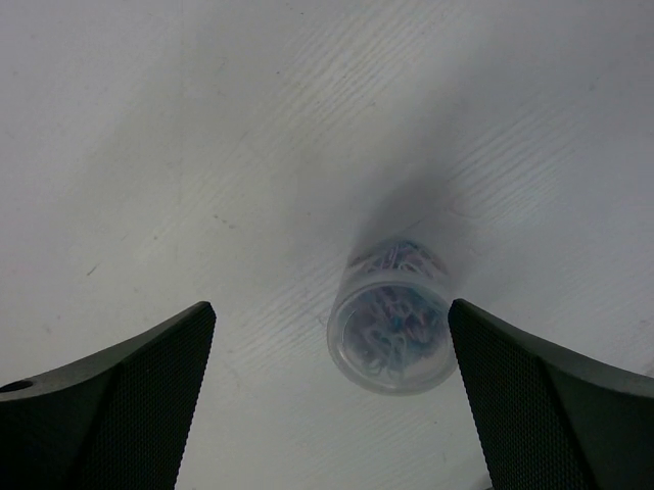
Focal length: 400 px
point x=514, y=168 z distance from camera (metres)	0.195
viewer distance to point x=347, y=324 (metres)	0.183
point x=431, y=394 range from camera (metres)	0.244
point x=617, y=107 camera depth (metres)	0.180
